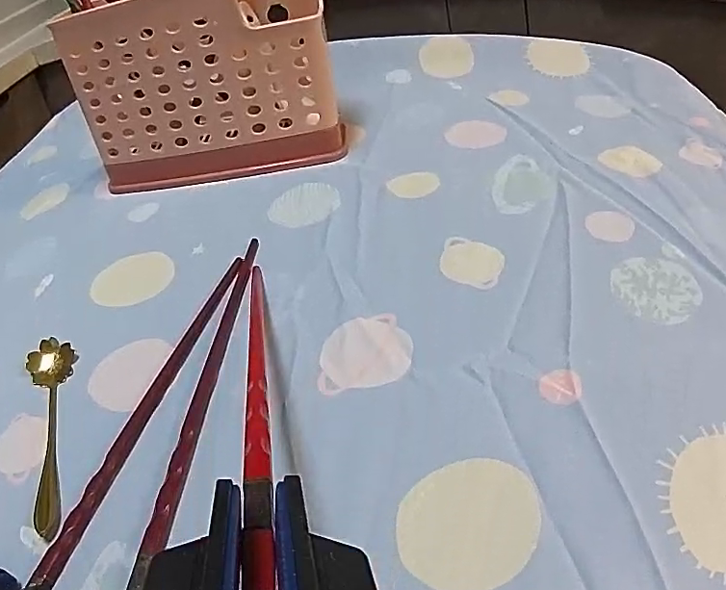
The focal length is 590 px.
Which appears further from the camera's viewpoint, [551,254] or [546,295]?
[551,254]

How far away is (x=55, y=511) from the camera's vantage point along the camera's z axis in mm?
212

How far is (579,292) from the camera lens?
28.2 centimetres

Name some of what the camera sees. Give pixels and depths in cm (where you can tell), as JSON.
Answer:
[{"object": "pink perforated utensil holder", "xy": [199, 87], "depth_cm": 37.5}, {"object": "table", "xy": [690, 303], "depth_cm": 26.8}, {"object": "bright red chopstick", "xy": [257, 380]}]

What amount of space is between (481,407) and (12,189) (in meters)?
0.464

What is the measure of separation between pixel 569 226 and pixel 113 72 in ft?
1.012

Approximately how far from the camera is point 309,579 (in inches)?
3.29

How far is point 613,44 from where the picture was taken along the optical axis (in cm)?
81.9

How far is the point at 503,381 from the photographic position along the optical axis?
0.244m

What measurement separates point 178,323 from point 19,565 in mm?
146

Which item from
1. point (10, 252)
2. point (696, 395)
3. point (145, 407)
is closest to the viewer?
point (696, 395)

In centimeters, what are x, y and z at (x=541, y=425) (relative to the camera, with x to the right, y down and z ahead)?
(7.2, 5.0, 22.5)

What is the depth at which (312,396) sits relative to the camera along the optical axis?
0.249 m

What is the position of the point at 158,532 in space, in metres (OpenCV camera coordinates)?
(-0.075, 0.089, 0.202)

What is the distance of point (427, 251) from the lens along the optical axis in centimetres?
32.0

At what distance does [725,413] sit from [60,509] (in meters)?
0.284

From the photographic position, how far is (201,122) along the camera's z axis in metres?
0.395

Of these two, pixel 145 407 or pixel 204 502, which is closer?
pixel 204 502
